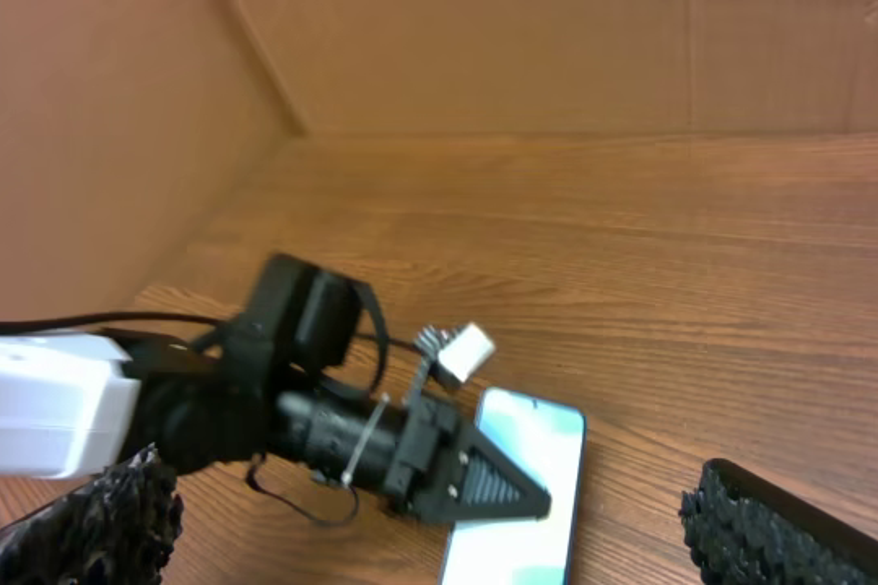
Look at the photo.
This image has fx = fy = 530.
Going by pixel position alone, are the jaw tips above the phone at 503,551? Yes
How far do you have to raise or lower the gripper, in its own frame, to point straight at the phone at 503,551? 20.8 centimetres down
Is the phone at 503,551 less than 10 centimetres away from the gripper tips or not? No
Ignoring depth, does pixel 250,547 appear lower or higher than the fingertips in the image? Lower
